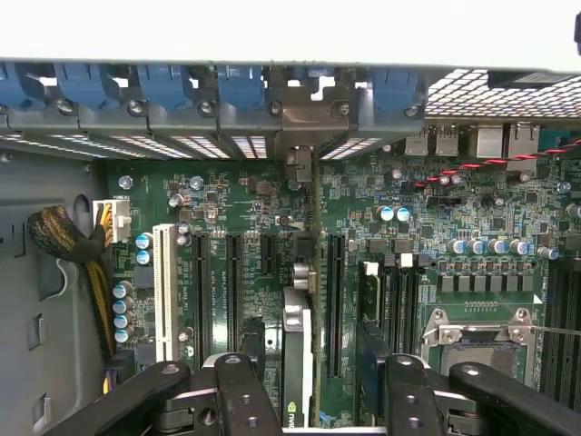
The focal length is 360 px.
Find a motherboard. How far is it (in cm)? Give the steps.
Location: (438, 259)
Endpoints: (120, 299), (548, 278)
Size in the image = √((548 - 120)² + (299 - 278)²) = 429 px
Real size ≈ 27.2 cm
Depth = focal length × real size / size in the image = 360 × 27.2 / 429 = 22.8 cm
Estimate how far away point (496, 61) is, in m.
0.068
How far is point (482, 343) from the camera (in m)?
0.230
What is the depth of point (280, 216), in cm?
21.9
